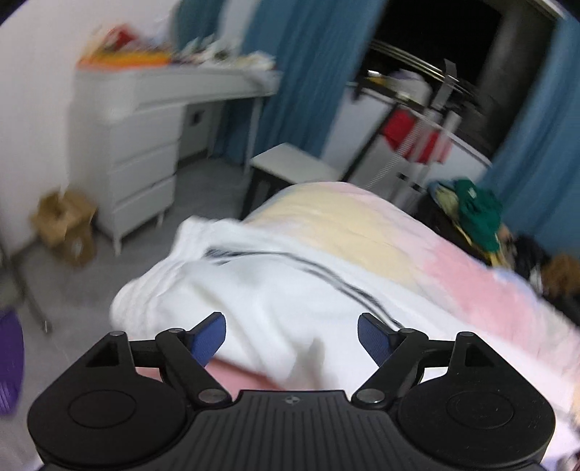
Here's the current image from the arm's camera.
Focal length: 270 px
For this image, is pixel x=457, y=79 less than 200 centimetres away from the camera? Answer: yes
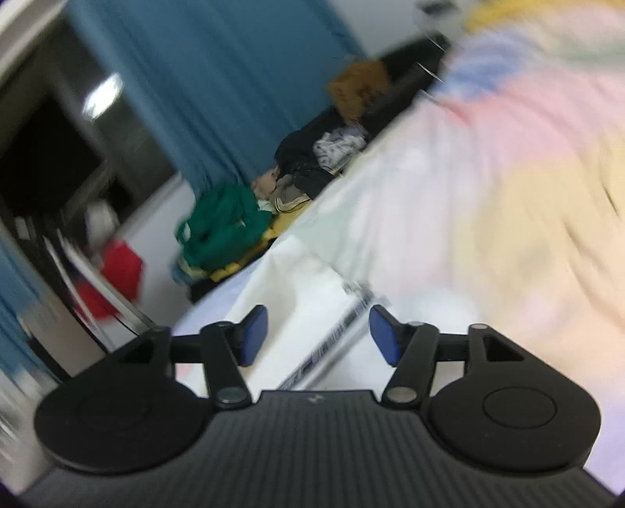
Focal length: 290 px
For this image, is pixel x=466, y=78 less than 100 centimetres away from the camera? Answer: yes
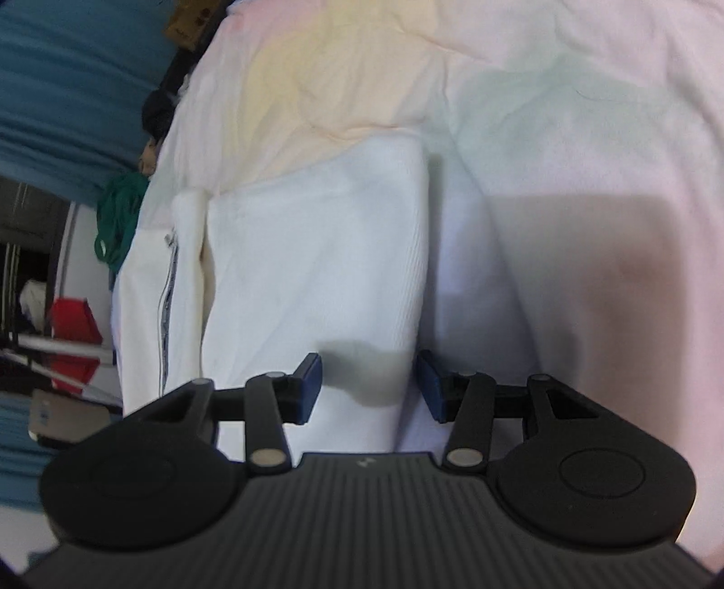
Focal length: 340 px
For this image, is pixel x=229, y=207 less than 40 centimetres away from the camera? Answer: yes
